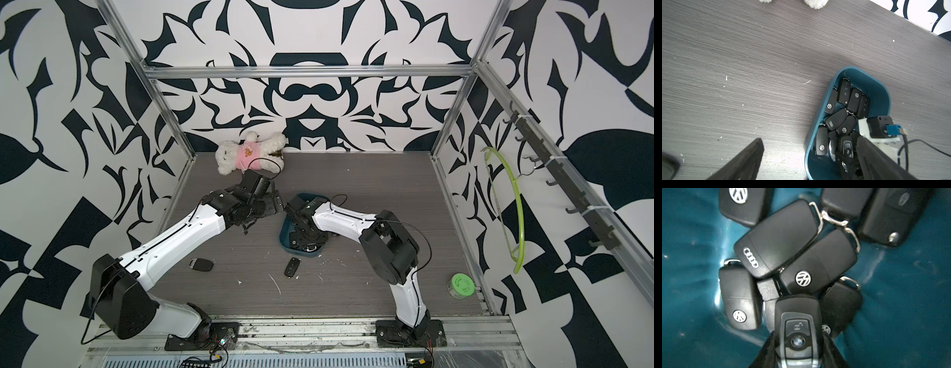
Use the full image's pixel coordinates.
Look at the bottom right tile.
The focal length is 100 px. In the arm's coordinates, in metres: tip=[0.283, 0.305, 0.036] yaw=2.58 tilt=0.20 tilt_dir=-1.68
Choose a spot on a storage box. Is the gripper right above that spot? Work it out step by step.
Storage box: pixel (693, 250)
Going straight down, the gripper lands at: (803, 333)
Gap right in the picture ≈ -0.089 m
Gap up in the picture ≈ 0.073 m
Picture right, in the arm's axes = (cos(yaw), sin(yaw)) = (cos(2.58), sin(2.58)) = (-0.846, 0.533)
Picture up, in the arm's axes = (-sin(yaw), cos(yaw)) = (-0.533, -0.846)
Move = gap right × picture right + gap up × picture up = -0.089 × (-0.846, 0.533) + 0.073 × (-0.533, -0.846) = (0.036, -0.109) m
Target = tip + move = (0.283, 0.305) + (0.036, -0.109) = (0.319, 0.196) m
Length of the move = √(0.036² + (-0.109)²) = 0.115 m
Lined up (within 0.02 m)? 0.115 ≥ 0.02, so no
